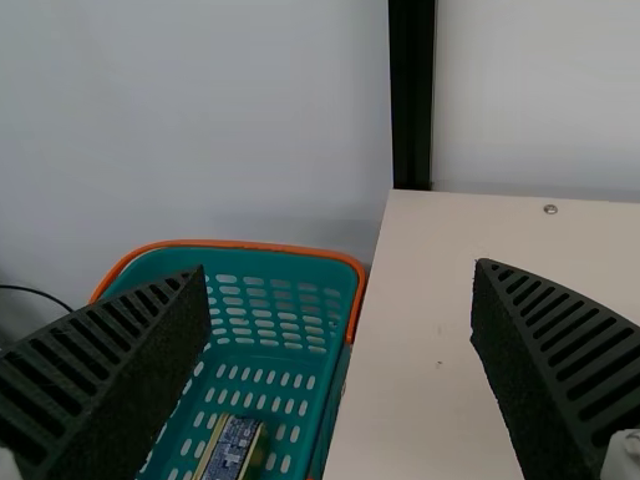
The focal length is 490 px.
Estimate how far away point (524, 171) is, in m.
0.567
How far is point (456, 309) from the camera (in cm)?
42.9
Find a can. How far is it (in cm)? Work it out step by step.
Position in the image: (230, 459)
Edges: (207, 450), (260, 475)
Size in pixels = √((260 − 207)² + (475 − 450)²) = 59 px
Physical size ≈ 6.9 cm
Distance = focal length × physical size / size in pixels = 490 × 6.9 / 59 = 57.3 cm
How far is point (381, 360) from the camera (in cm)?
39.6
